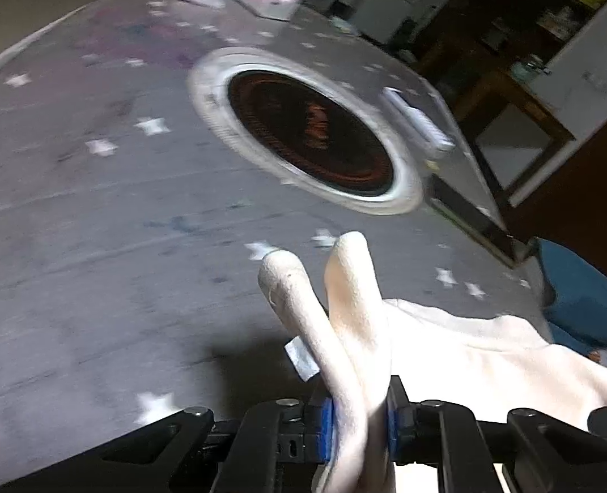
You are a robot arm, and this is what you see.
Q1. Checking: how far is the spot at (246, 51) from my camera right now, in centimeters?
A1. Approximately 54.3 cm.

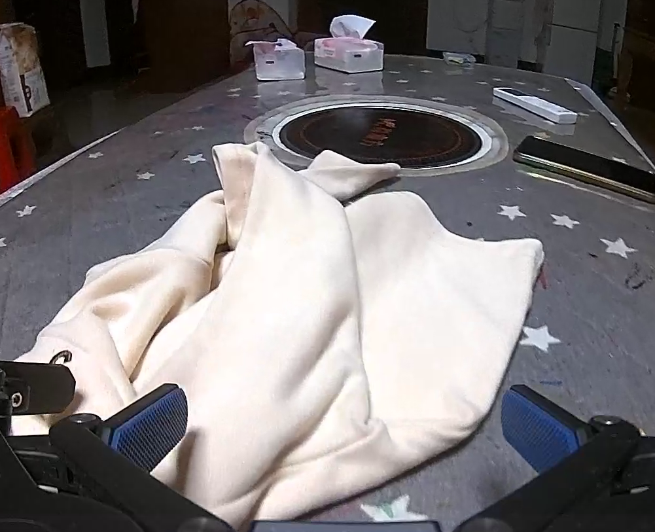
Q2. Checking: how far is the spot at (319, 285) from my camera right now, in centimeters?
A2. Approximately 23.0 cm.

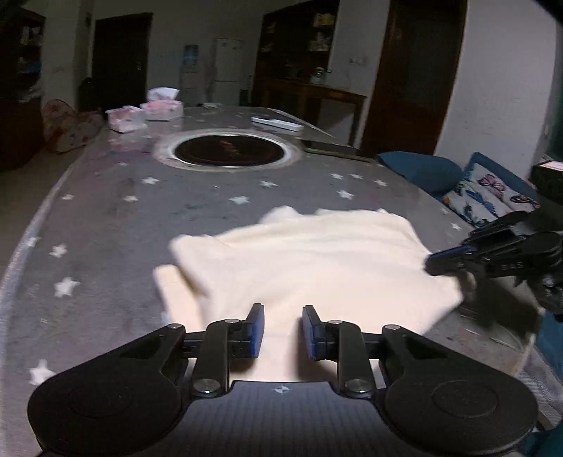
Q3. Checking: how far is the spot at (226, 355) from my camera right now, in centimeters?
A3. Approximately 7.6 cm.

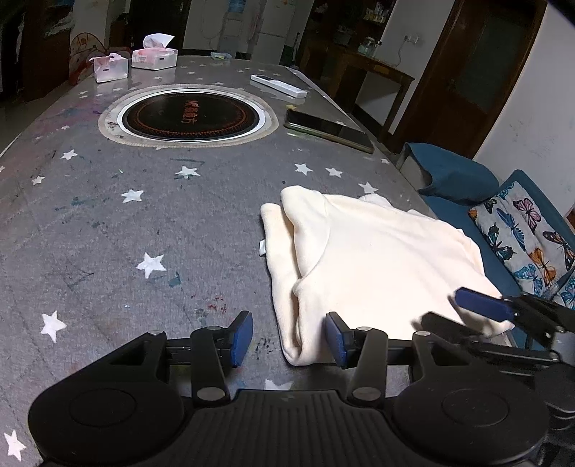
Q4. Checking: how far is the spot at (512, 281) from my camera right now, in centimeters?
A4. Approximately 89.2 cm.

